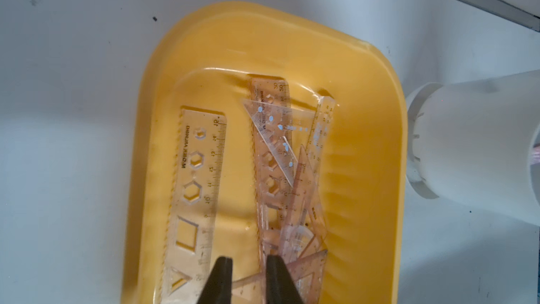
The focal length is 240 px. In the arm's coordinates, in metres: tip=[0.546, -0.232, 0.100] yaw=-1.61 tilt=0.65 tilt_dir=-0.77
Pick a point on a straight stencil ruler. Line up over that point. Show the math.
Straight stencil ruler: at (198, 180)
Going straight down, the gripper lands at: (199, 208)
Offset right in the picture ≈ -0.001 m
Offset up in the picture ≈ 0.018 m
Picture right, in the arm's axes = (cos(yaw), sin(yaw)) = (cos(-1.61), sin(-1.61)) = (-0.039, -0.999)
Picture up, in the arm's axes = (-sin(yaw), cos(yaw)) = (0.999, -0.039)
Move = offset right × picture right + offset up × picture up = -0.001 × (-0.039, -0.999) + 0.018 × (0.999, -0.039) = (0.018, 0.000) m
New position = tip + move = (0.546, -0.232) + (0.018, 0.000) = (0.564, -0.232) m
Length of the move = √(0.018² + 0.000²) = 0.018 m
Lined up already (within 0.02 m)? 0.018 < 0.02, so yes
